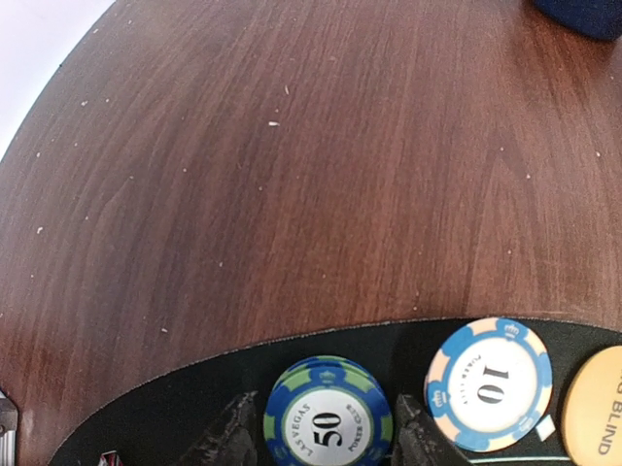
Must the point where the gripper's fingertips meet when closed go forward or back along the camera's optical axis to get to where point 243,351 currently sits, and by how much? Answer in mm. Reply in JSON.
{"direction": "forward", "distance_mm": 19}

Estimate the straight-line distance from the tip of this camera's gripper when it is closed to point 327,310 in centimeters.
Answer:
3.6

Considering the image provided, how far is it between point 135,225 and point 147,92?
10.4cm

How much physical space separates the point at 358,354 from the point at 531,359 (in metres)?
0.056

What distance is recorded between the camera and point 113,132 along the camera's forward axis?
0.583 feet

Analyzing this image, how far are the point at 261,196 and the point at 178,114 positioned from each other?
0.086 meters

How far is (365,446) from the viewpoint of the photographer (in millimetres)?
84

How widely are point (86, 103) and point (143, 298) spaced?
193 mm

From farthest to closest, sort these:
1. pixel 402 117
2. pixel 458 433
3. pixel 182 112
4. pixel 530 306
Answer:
pixel 182 112, pixel 402 117, pixel 530 306, pixel 458 433

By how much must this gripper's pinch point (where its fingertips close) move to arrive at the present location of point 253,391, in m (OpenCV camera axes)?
(-0.025, 0.000, 0.014)

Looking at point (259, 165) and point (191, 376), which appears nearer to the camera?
point (191, 376)

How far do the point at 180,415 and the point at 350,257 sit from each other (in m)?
0.091

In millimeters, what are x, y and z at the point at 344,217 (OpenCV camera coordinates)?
(10, -10, 127)

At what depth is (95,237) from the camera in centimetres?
15.0

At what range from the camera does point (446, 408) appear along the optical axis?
0.079 metres

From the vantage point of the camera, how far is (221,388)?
0.109 m

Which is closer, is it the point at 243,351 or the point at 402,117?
the point at 243,351

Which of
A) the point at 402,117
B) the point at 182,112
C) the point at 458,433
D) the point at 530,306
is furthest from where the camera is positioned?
the point at 182,112

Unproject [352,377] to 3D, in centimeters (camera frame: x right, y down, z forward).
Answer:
(0.9, 3.9, 8.8)

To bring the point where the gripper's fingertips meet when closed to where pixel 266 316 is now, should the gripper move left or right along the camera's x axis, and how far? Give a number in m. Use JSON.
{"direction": "left", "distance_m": 0.021}

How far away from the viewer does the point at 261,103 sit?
0.157m

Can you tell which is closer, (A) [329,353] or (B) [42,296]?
(A) [329,353]

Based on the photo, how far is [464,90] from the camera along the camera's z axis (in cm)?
13.9

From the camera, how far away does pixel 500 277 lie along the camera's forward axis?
108mm

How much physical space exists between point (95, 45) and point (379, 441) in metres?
0.408

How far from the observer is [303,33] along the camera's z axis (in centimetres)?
17.4

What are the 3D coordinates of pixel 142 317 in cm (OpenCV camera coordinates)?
(-7.9, 3.3, 12.8)
